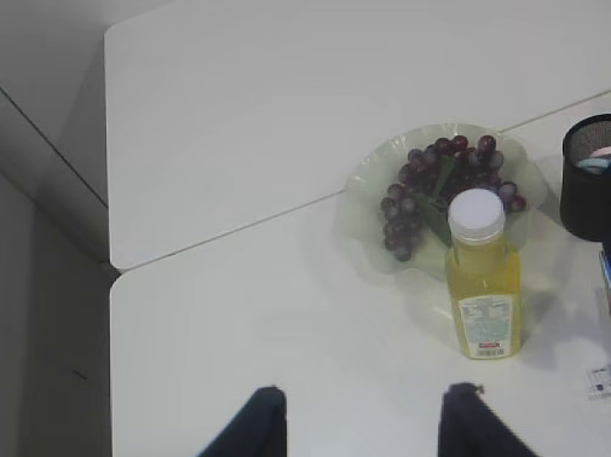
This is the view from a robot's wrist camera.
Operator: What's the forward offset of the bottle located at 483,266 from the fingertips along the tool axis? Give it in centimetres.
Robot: 32.9
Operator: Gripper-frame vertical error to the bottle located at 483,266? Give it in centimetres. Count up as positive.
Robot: -8.9
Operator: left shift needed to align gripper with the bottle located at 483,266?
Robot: Nope.
